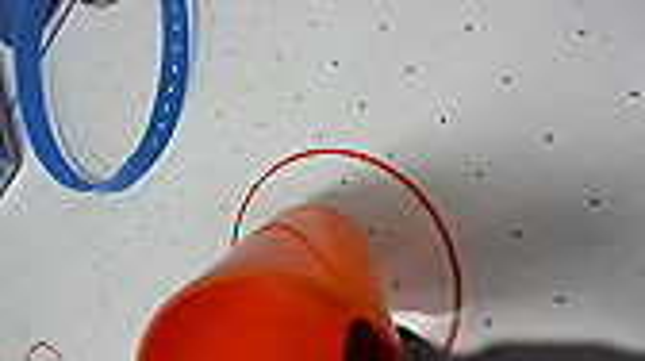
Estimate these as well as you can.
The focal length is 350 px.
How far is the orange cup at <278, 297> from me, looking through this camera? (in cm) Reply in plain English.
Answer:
In this image, the depth of the orange cup at <278, 297> is roughly 15.5 centimetres.
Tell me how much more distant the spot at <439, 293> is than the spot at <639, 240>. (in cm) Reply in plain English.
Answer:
How much farther the spot at <439, 293> is than the spot at <639, 240> from the camera: 3.3 centimetres.
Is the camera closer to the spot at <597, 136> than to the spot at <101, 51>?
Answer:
yes
